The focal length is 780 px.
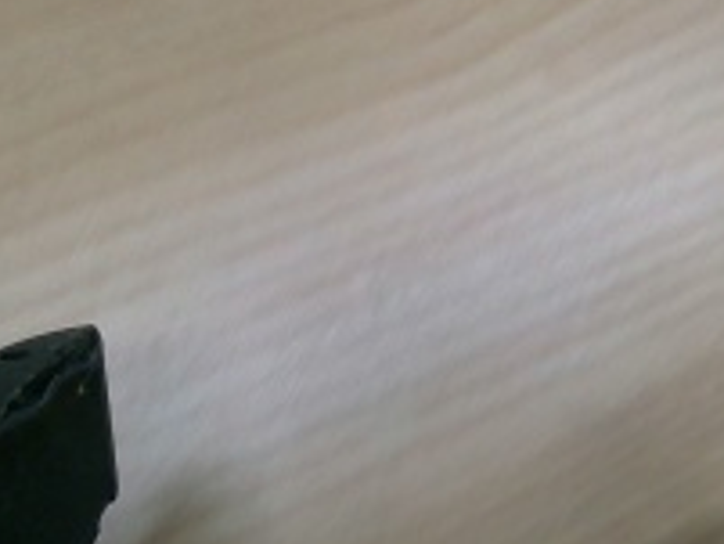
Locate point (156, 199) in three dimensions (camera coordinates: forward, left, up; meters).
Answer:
(0.130, 0.034, 0.012)

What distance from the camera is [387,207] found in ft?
0.424

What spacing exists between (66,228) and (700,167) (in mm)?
106

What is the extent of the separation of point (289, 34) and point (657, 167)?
0.070 metres

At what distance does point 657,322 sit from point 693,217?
0.021 meters

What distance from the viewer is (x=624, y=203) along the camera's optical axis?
12.9cm

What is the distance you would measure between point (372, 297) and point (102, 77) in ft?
0.213

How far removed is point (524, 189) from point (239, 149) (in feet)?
0.159

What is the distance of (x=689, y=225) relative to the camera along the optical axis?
0.417ft

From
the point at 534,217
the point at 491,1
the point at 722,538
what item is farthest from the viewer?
the point at 491,1

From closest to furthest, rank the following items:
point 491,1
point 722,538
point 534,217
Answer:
point 722,538, point 534,217, point 491,1

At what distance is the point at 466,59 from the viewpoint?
0.144 meters

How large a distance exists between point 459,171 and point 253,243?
36mm

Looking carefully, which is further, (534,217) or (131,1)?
(131,1)

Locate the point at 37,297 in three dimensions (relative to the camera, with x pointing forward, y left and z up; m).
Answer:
(0.122, 0.050, -0.004)

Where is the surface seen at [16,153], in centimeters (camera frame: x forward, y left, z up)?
(13.5, 5.9, 2.0)

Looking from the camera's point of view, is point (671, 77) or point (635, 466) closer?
point (635, 466)

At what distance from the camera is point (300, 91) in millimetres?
140

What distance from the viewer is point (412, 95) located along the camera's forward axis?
14.0 centimetres

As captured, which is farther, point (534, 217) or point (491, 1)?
point (491, 1)

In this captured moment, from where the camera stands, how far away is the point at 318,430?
11.2 centimetres

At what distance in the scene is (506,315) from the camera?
12.0 cm

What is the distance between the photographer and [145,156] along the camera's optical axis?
13.4cm
